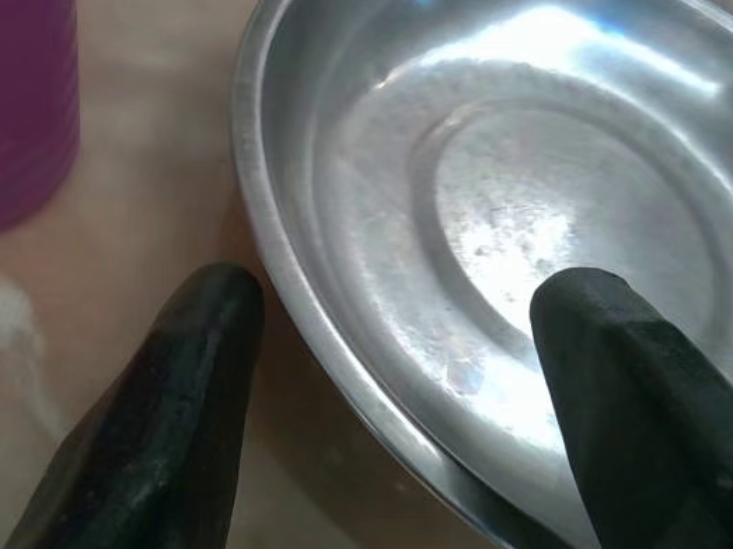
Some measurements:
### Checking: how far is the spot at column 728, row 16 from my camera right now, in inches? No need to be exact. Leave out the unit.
7

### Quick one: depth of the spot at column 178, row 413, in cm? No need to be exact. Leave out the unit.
6

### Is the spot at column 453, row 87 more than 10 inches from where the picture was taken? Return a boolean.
False

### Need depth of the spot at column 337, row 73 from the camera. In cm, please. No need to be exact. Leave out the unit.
15

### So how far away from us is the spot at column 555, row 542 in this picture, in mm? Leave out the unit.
82

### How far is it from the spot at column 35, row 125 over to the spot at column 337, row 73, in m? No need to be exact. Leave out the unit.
0.07

